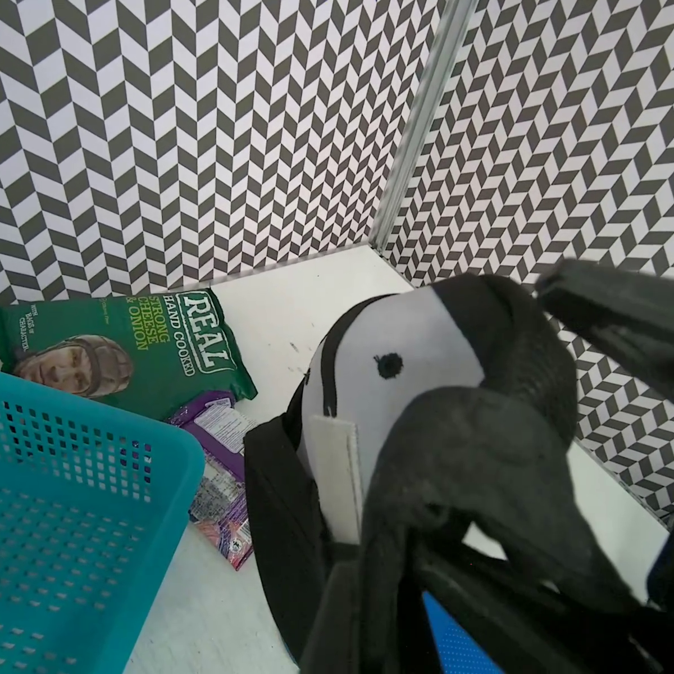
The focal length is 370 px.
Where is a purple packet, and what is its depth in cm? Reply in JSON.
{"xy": [208, 417], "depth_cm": 43.4}
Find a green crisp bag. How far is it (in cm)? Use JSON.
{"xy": [136, 354], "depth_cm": 46.4}
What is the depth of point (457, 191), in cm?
68.1
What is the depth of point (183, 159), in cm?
47.3
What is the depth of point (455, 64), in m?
0.61
